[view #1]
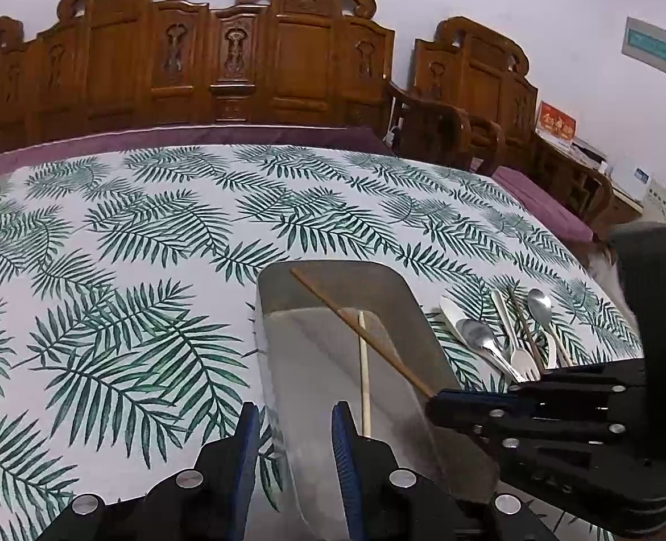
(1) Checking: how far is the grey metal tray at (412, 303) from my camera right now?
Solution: About 27.5 centimeters
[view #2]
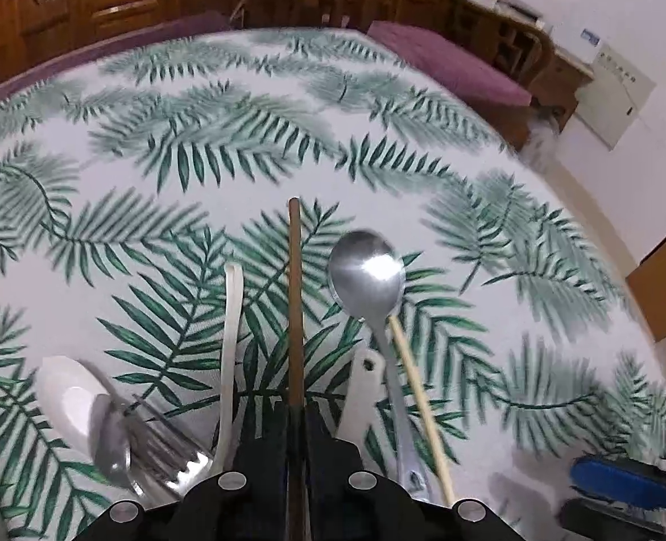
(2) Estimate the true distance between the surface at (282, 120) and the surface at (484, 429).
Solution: About 27.7 centimeters
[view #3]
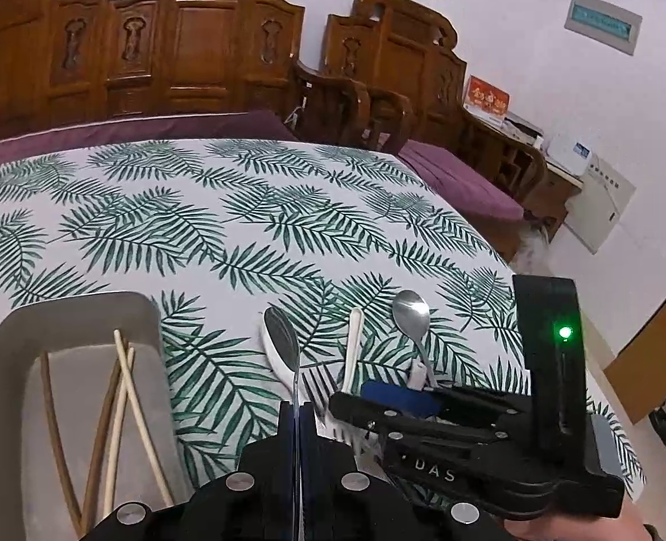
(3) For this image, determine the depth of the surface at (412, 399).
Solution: About 21.8 centimeters
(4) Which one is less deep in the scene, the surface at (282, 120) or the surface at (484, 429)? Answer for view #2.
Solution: The surface at (484, 429)
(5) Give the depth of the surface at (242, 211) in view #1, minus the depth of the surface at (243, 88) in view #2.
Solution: 12.1 centimeters
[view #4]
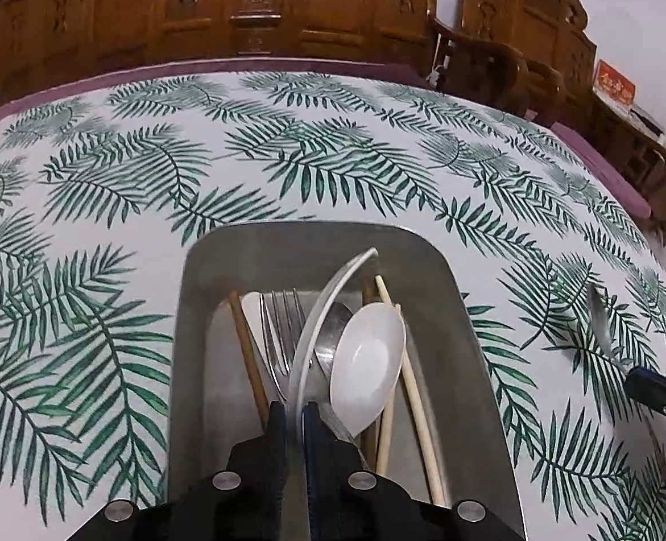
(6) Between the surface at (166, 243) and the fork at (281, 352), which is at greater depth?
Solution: The surface at (166, 243)
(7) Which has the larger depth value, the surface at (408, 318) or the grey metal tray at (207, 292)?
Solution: The surface at (408, 318)
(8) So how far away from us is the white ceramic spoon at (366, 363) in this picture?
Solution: About 16.1 centimeters
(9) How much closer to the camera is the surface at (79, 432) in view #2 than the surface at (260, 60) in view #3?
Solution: 98.4 centimeters
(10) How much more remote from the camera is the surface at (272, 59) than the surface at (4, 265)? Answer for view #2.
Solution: About 21.9 centimeters
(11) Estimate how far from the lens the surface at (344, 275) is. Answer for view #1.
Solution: About 30.2 centimeters
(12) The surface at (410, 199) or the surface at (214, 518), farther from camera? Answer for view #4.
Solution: The surface at (410, 199)
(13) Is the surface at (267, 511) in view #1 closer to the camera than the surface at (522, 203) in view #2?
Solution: Yes
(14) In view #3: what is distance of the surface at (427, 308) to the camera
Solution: About 34.1 centimeters
